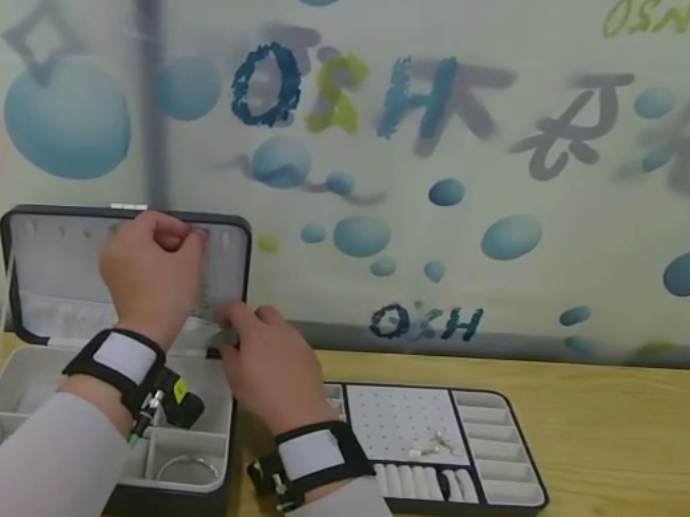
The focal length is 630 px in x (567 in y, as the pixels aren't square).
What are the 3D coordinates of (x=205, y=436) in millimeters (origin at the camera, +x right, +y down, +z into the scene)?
(-131, 190, 586)

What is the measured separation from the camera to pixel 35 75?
521 mm

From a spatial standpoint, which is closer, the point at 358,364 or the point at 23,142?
the point at 23,142

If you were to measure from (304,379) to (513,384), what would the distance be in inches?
11.23

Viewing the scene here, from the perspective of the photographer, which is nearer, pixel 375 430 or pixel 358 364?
pixel 375 430

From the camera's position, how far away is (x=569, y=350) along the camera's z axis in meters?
0.834

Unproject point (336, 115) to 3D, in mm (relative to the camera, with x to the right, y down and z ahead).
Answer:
(-10, -148, 619)

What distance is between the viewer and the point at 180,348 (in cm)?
62.3

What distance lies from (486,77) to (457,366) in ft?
1.103

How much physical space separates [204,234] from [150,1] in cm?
21.9

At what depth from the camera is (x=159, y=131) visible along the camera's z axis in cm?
58.1

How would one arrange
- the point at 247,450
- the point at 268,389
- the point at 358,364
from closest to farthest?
the point at 268,389
the point at 247,450
the point at 358,364

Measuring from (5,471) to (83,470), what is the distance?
0.050 metres

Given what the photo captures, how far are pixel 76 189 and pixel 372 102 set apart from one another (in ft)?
0.974

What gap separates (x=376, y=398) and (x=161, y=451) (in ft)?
0.750

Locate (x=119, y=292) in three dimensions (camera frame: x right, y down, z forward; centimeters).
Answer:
(-18.3, 3.0, 49.7)

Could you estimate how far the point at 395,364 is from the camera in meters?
0.736

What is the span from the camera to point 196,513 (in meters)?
0.543

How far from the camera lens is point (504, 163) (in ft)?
2.196

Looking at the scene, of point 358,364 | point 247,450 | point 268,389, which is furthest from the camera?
point 358,364

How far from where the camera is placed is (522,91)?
2.034ft

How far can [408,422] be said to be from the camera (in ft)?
2.128
